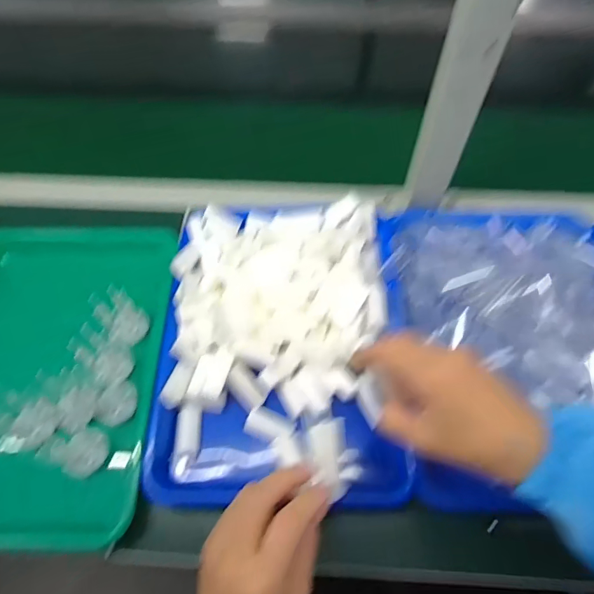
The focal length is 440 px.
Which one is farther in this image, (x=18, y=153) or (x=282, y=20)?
(x=282, y=20)

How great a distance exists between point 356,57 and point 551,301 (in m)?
1.008

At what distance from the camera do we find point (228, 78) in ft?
3.650

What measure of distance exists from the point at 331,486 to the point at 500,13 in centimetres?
39.7

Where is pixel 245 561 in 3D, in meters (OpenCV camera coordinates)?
(-0.033, 0.166, 0.275)

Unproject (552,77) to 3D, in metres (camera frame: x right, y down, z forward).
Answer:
(0.989, -0.846, 1.690)

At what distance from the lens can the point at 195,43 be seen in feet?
3.411

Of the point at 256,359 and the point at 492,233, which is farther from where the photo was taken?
the point at 492,233

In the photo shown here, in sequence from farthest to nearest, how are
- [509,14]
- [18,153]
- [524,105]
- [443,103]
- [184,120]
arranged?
1. [524,105]
2. [184,120]
3. [18,153]
4. [443,103]
5. [509,14]

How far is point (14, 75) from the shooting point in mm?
842

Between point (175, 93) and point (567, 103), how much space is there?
1.531 metres

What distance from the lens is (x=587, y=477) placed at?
260mm

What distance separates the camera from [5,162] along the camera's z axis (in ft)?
2.630

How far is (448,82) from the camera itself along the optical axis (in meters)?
0.427

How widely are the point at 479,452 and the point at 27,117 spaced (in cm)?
94.0

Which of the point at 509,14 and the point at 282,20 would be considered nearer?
the point at 509,14

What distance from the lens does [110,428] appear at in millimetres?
423

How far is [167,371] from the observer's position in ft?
1.450

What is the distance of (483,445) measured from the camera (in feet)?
0.965

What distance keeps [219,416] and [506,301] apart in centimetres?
31.1

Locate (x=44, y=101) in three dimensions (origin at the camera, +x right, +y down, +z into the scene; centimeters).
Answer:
(-49.3, -38.2, 85.5)

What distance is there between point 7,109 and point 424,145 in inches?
29.75

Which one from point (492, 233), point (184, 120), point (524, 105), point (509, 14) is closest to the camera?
point (509, 14)
